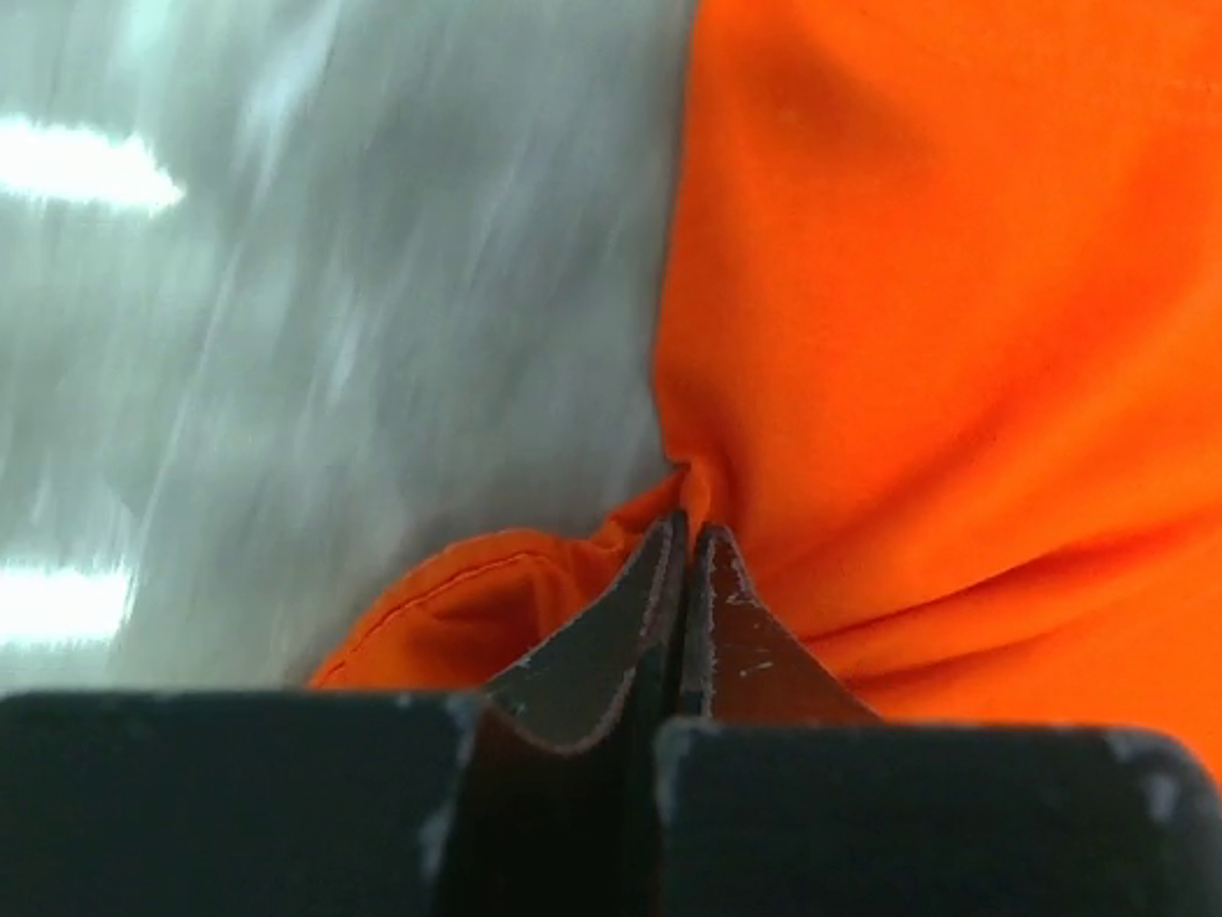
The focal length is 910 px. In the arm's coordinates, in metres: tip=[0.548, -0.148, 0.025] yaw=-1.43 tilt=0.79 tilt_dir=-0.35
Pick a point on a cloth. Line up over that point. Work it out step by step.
Cloth: at (1032, 441)
Going straight down, the gripper lands at: (682, 532)
Gap right in the picture ≈ 0.070 m
Gap up in the picture ≈ 0.010 m
Picture right, in the arm's axes = (cos(yaw), sin(yaw)) = (cos(-1.43), sin(-1.43)) = (0.140, -0.990)
Picture up, in the arm's axes = (-sin(yaw), cos(yaw)) = (0.990, 0.140)
Move = gap right × picture right + gap up × picture up = 0.070 × (0.140, -0.990) + 0.010 × (0.990, 0.140) = (0.020, -0.068) m
Target = tip + move = (0.548, -0.148) + (0.020, -0.068) = (0.568, -0.216) m
Length of the move = √(0.020² + (-0.068)²) = 0.071 m
Lined up before the move (within 0.02 m)? 0.071 ≥ 0.02, so no
